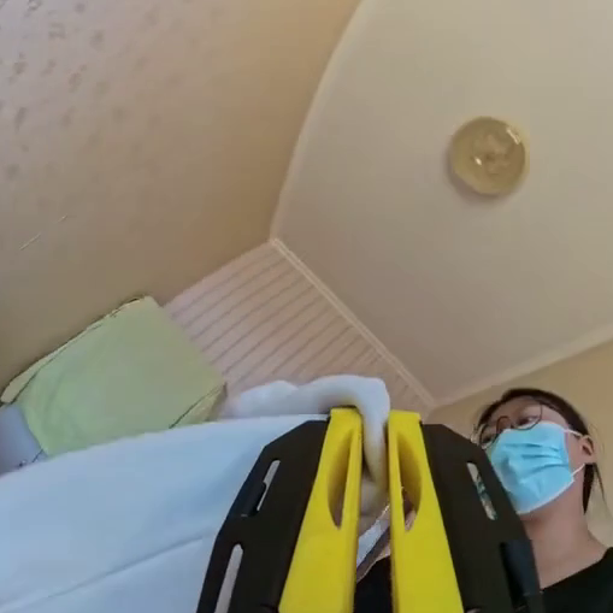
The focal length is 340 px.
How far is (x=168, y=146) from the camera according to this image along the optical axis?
170.6cm

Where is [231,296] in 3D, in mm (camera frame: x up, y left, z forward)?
(95, 602, 2804)

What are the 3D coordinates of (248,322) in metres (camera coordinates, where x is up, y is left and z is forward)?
(-0.110, 0.455, 2.721)

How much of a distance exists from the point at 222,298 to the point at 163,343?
682mm

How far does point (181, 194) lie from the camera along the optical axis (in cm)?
204.4

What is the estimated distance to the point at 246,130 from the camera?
2.010 meters

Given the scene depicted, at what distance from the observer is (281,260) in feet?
10.344

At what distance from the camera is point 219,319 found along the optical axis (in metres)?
2.657

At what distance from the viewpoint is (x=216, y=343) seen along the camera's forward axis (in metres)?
2.541

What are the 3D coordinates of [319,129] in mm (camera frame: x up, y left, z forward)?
(1189, -38, 2197)

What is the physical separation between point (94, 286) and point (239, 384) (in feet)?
3.824

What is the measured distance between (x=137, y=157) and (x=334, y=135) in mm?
1174

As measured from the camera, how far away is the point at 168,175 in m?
1.855

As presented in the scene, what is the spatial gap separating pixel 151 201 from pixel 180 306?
951mm

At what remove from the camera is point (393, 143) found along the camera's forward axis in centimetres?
190.9

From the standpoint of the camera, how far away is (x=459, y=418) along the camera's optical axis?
237.7 centimetres

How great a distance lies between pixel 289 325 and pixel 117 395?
1411 mm

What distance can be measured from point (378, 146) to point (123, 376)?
6.752 ft
